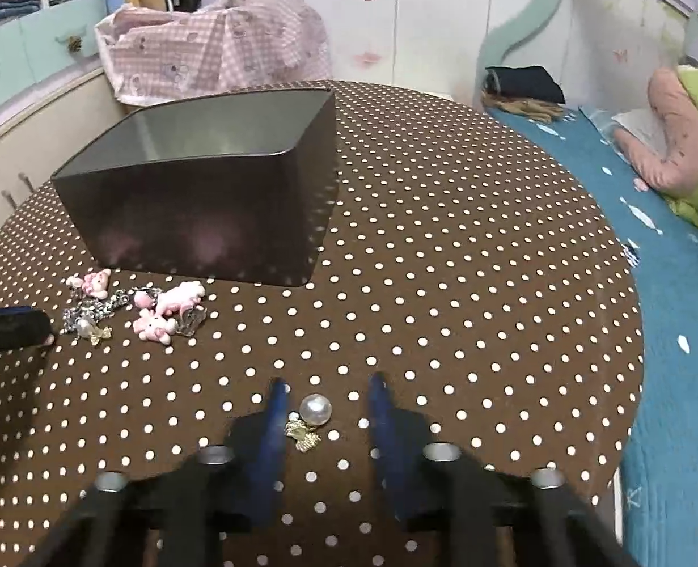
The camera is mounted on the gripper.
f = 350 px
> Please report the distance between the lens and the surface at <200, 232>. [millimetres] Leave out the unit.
148
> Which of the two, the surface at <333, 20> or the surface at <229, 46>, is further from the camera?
surface at <333, 20>
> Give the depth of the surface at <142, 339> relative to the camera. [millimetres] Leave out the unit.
143
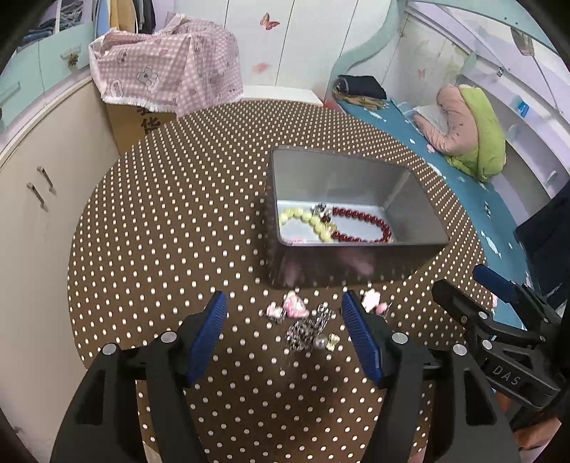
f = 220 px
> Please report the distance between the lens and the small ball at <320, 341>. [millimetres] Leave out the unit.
150
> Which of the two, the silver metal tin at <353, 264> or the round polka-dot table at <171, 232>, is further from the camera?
round polka-dot table
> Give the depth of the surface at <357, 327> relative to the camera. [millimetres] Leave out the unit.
91
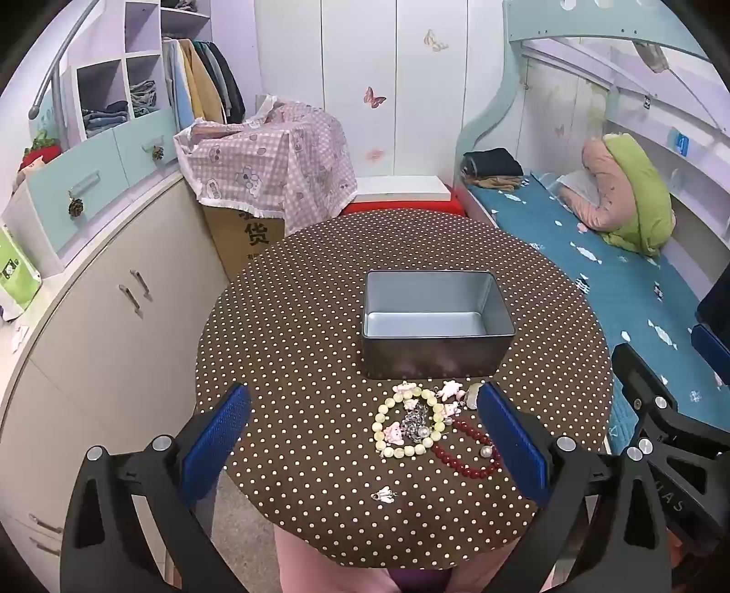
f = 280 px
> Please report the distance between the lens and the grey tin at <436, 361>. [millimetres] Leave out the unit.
262
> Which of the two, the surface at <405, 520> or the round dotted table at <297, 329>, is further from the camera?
round dotted table at <297, 329>
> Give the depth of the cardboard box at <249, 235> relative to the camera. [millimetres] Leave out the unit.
1074
